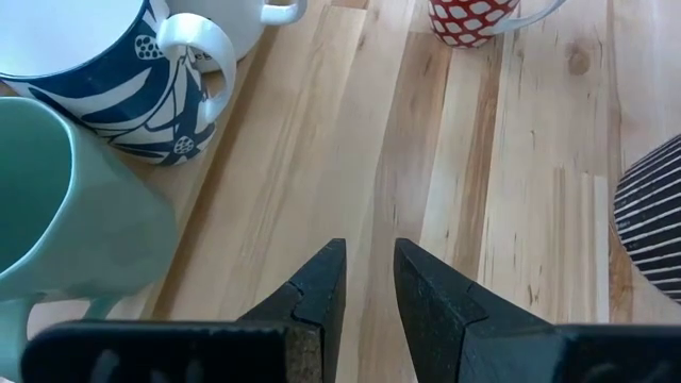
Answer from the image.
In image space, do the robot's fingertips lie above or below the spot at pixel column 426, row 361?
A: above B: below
A
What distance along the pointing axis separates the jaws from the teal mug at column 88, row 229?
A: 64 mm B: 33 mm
B
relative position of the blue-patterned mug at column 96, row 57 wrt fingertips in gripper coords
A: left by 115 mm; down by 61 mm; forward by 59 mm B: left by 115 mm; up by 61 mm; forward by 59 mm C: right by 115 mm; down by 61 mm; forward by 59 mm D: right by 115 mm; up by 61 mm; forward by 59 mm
B
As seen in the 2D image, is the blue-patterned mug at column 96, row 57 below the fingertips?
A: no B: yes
A
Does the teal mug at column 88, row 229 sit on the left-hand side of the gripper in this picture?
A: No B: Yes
B
